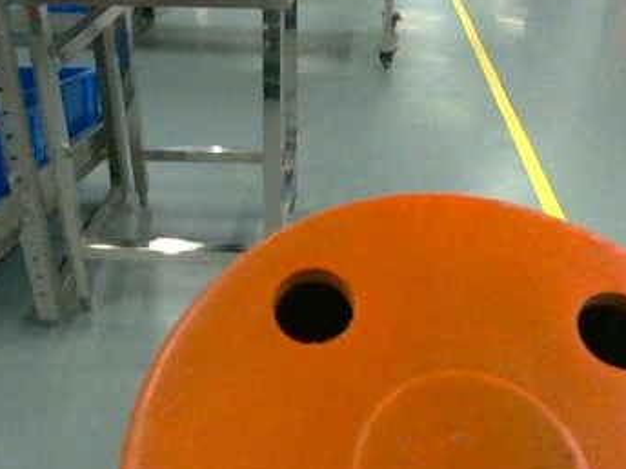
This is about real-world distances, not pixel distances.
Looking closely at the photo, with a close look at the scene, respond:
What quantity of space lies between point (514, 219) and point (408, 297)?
0.018m

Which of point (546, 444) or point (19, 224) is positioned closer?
point (546, 444)

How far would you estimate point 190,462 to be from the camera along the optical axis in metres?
0.071

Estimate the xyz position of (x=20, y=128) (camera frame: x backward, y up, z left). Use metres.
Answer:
(-1.474, 0.216, 0.595)

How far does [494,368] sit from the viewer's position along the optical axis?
0.076 metres

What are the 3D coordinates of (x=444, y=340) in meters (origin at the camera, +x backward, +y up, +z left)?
(-0.078, -0.011, -0.014)

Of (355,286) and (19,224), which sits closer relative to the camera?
(355,286)

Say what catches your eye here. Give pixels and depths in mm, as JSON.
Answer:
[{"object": "orange cap", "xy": [483, 451], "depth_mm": 70}]

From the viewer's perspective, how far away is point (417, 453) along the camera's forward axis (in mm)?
71

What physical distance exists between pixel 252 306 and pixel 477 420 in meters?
0.027

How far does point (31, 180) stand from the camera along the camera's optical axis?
1534mm

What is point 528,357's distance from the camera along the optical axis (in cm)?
7.7

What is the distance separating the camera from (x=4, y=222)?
152.0 cm

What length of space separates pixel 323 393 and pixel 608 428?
1.12 inches

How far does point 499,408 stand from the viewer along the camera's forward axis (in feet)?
0.238

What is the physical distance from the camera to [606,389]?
2.95 inches

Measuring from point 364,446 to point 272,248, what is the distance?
0.026 m
